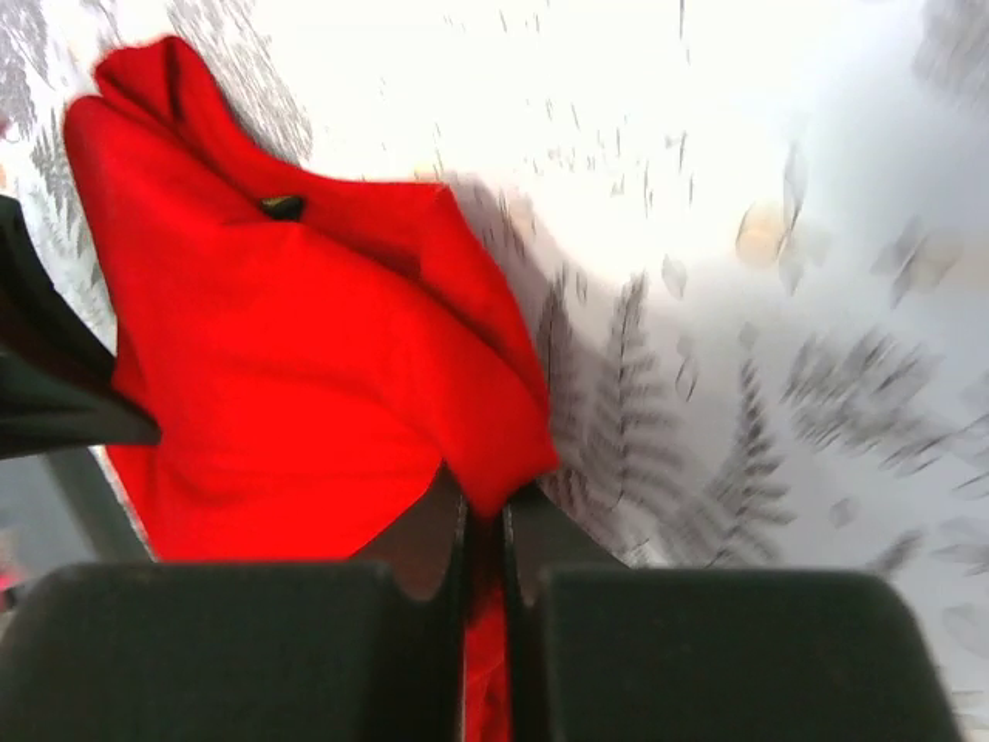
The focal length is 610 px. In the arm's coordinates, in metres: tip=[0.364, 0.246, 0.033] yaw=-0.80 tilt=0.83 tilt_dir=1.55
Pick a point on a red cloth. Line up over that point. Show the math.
Red cloth: at (334, 354)
Where the gripper would land: (536, 430)
Offset right in the picture ≈ -0.055 m
Offset up in the picture ≈ 0.016 m
Picture right, in the arm's axes = (cos(yaw), sin(yaw)) = (cos(-0.80), sin(-0.80)) = (0.697, -0.717)
Picture up, in the arm's axes = (-sin(yaw), cos(yaw)) = (0.717, 0.697)
Move = offset right · picture right + offset up · picture up = -0.055 · (0.697, -0.717) + 0.016 · (0.717, 0.697) = (-0.027, 0.051) m
Target = tip + move = (0.364, 0.246) + (-0.027, 0.051) = (0.337, 0.297) m
Distance to move = √((-0.027)² + 0.051²) = 0.058 m
Lined up before the move (within 0.02 m)? 0.058 ≥ 0.02, so no
